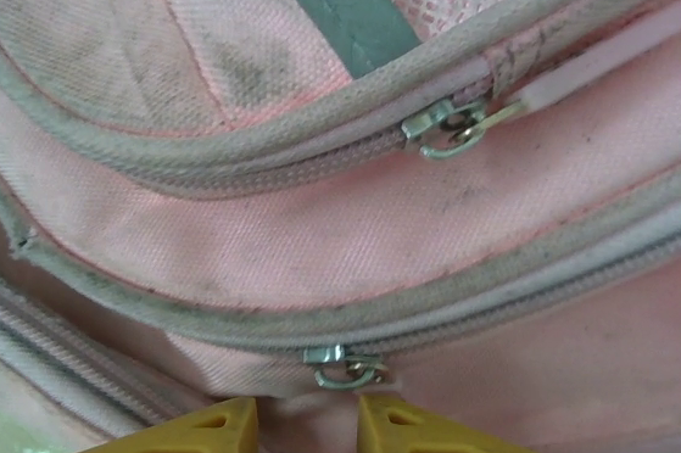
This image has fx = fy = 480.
forward gap from the jaw tips along the gripper's pointing direction to the bag @ (284,225) (meters) ... 0.015
sideways and up-down end effector shift to the bag @ (284,225) (meters; positive means right and up) ... [-0.005, +0.035]
